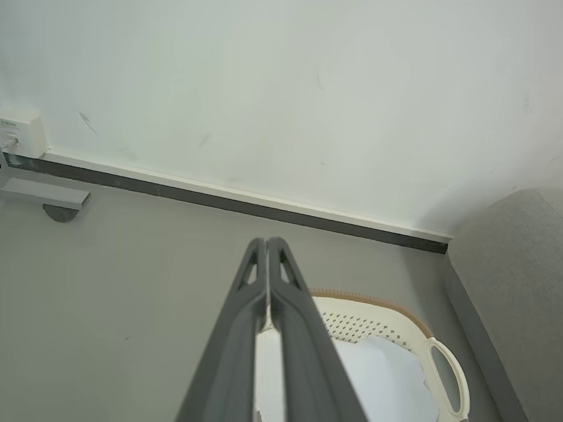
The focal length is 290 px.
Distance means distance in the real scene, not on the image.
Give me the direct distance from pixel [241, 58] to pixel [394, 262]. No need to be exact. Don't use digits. six hundred forty-one millimetres
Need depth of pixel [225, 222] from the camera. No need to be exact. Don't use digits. seven hundred forty-three millimetres
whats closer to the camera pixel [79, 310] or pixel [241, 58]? pixel [79, 310]
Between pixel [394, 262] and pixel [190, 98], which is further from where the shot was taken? pixel [394, 262]
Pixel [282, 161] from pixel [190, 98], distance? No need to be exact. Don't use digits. two hundred forty-seven millimetres
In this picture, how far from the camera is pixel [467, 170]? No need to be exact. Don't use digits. seven hundred fifteen millimetres
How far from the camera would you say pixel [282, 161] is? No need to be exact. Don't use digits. six hundred ninety-two millimetres
